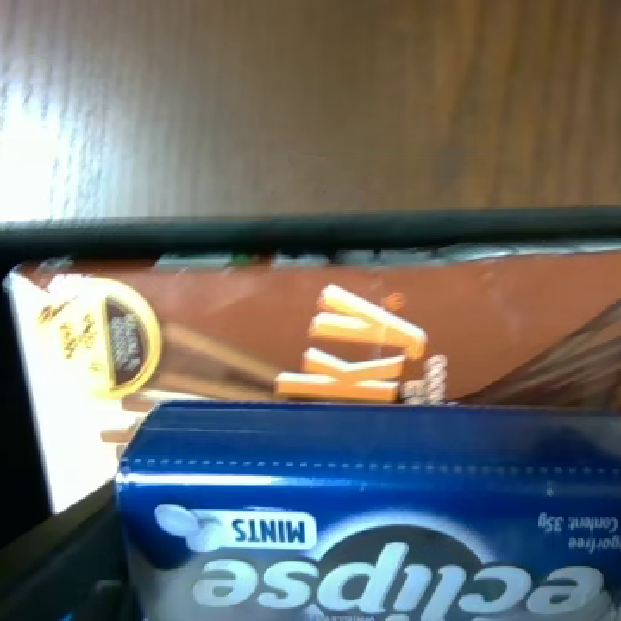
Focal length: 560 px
Operator: How far is the blue packet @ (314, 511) from the end effector fingertips in inches?
Robot: Around 0.9 inches.
